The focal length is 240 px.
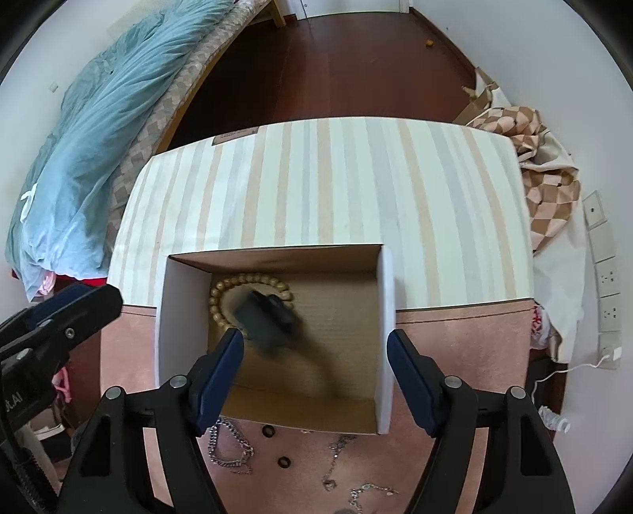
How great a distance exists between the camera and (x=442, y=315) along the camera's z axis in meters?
0.190

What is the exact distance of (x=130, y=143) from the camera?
13.89 inches

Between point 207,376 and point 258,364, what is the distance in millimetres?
147

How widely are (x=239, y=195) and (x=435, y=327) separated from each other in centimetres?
24.6

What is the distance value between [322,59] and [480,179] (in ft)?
4.175

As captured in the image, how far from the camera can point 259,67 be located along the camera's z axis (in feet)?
3.409

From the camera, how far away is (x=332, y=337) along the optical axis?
205 millimetres

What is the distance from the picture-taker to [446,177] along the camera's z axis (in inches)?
8.52

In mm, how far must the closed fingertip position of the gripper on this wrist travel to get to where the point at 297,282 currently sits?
98

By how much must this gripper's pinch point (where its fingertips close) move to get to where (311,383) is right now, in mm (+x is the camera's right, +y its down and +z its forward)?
(-4, 65, 71)

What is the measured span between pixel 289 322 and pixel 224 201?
0.160m

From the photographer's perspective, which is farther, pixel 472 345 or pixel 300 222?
pixel 300 222

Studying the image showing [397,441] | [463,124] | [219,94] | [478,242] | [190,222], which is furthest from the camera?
[219,94]

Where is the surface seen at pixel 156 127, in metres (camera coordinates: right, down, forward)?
(-0.368, -0.329, 0.408)

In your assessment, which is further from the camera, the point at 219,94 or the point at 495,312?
the point at 219,94

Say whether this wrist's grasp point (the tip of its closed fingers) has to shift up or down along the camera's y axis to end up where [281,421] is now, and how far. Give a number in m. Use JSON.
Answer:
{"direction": "down", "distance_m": 0.065}

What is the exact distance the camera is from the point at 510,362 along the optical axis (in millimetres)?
163

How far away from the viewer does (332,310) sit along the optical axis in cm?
21.1

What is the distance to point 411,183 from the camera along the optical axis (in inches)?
8.78

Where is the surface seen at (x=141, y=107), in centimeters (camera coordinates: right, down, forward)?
(-37.5, -35.0, 33.7)

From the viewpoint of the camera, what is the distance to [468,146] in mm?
218

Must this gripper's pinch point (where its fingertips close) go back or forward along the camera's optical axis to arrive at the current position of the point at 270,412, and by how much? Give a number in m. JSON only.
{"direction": "forward", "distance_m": 0.024}

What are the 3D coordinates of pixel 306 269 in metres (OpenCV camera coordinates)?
(-0.007, 0.001, 0.205)

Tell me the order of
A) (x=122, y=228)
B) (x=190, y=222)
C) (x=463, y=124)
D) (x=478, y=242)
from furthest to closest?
(x=463, y=124) → (x=122, y=228) → (x=190, y=222) → (x=478, y=242)

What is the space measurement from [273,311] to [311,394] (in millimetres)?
84

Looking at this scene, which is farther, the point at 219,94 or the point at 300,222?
the point at 219,94

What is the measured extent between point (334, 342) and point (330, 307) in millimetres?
31
